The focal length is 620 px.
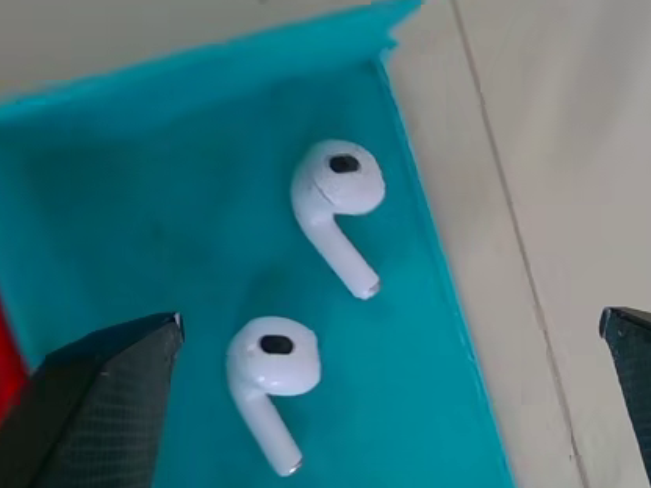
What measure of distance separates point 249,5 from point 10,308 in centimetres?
9.7

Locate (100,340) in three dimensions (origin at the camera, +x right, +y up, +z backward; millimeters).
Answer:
(-30, -13, -84)

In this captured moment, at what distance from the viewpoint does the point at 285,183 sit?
168mm

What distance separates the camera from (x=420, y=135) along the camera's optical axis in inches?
6.90

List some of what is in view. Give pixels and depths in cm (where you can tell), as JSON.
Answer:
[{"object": "blue tray", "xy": [185, 157]}, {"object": "earbuds", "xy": [269, 376], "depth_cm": 14.7}]

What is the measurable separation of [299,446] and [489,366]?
6.0cm

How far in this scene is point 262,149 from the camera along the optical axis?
0.167 metres

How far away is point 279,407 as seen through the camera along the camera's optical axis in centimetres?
16.5

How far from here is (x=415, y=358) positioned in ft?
0.575

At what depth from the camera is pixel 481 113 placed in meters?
0.178

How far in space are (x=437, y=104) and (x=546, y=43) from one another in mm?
39

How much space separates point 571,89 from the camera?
0.599 ft

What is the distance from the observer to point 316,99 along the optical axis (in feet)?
0.559

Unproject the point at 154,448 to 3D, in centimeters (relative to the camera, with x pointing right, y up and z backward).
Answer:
(-2.5, -2.9, -8.8)

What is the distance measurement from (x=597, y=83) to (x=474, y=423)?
0.109 metres

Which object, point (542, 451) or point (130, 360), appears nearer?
point (130, 360)
